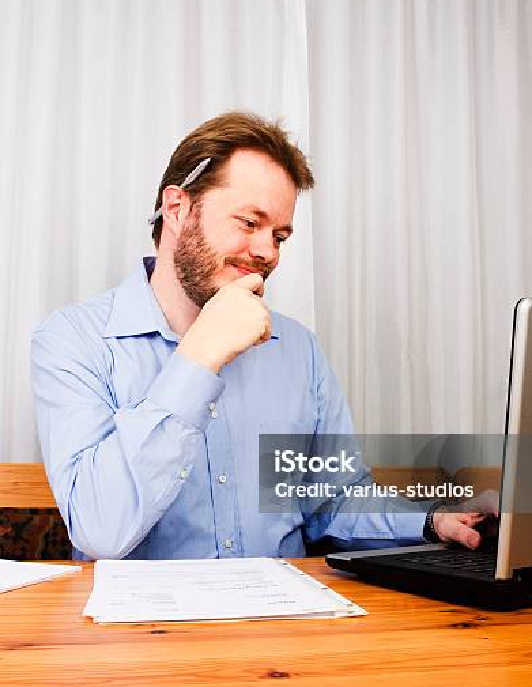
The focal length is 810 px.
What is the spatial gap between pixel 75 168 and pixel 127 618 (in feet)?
4.69

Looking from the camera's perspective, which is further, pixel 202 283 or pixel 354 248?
pixel 354 248

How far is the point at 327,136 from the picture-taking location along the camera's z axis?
205 centimetres

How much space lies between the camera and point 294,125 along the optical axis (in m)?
1.98

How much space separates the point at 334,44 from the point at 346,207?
0.43m

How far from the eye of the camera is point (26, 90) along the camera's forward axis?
190 cm

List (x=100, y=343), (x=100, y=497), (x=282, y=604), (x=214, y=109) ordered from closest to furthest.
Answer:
1. (x=282, y=604)
2. (x=100, y=497)
3. (x=100, y=343)
4. (x=214, y=109)

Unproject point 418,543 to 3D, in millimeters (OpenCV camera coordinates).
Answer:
(223, 293, 1180)

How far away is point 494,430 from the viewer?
6.84ft

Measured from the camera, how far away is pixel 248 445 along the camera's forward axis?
138 centimetres

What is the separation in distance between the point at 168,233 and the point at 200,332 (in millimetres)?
469

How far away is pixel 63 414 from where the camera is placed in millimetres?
1173

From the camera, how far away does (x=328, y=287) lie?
2.03 meters

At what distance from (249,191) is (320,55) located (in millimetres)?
787

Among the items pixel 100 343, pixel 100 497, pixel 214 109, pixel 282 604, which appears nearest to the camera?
pixel 282 604

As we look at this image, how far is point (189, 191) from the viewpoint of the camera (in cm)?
151

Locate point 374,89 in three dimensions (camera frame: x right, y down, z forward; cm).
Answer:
(28, -66, 208)

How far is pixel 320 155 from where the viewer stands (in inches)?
80.5

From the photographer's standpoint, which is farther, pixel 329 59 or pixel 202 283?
pixel 329 59

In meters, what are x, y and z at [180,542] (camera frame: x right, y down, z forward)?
(-0.13, 0.31, 1.26)

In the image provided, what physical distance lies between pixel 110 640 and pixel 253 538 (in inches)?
27.9

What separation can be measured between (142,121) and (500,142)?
0.96m

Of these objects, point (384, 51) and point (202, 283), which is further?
point (384, 51)
